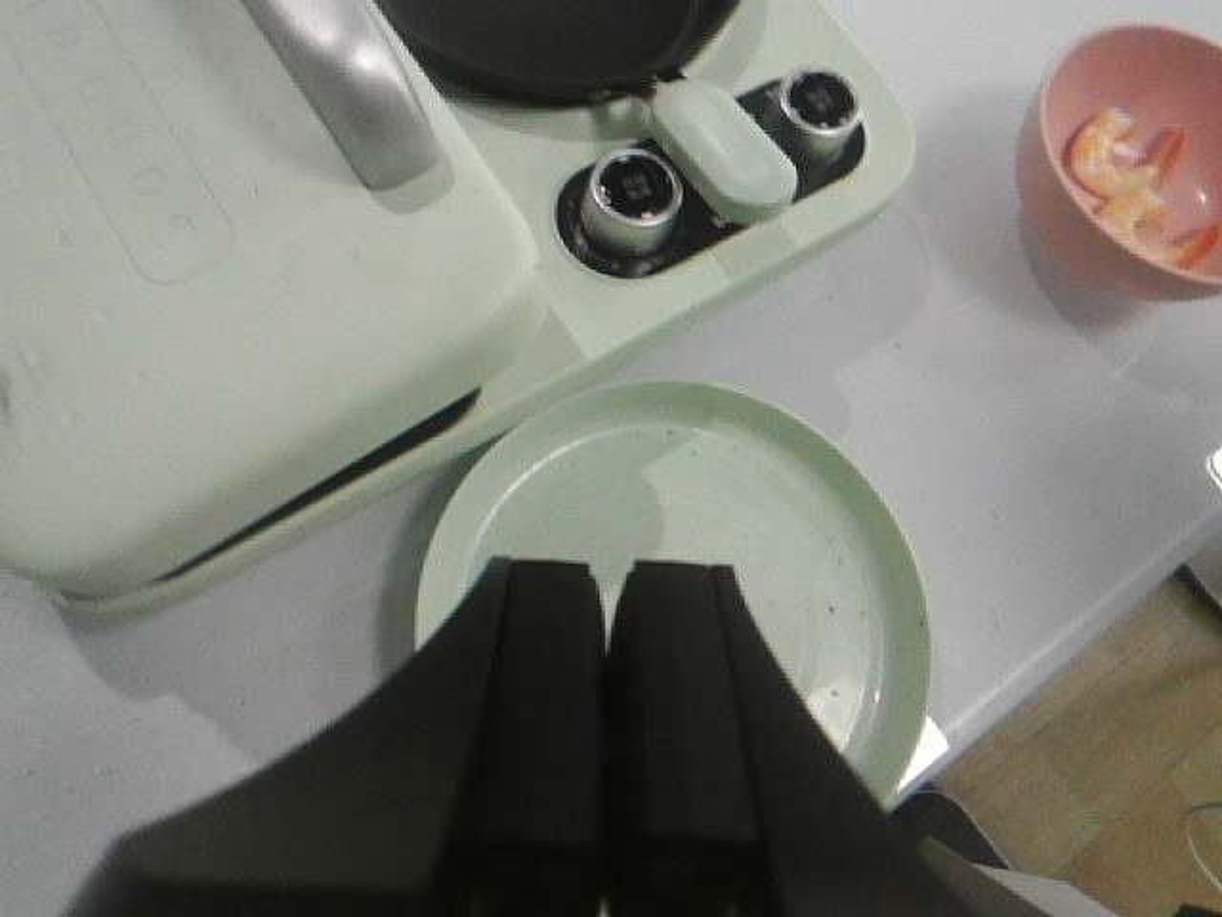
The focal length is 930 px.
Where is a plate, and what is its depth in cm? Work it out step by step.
Position in the image: (697, 472)
Edges: (467, 477), (929, 638)
Size in pixels = √((929 − 467)² + (638 − 477)²) = 489 px
Actual size ≈ 17.8 cm
Distance from the camera = focal length × actual size / size in pixels = 930 × 17.8 / 489 = 33.9 cm
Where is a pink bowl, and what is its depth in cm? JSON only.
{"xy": [1156, 71], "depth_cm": 43.6}
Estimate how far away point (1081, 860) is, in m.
1.104
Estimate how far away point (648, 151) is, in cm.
32.9
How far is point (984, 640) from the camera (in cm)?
36.6
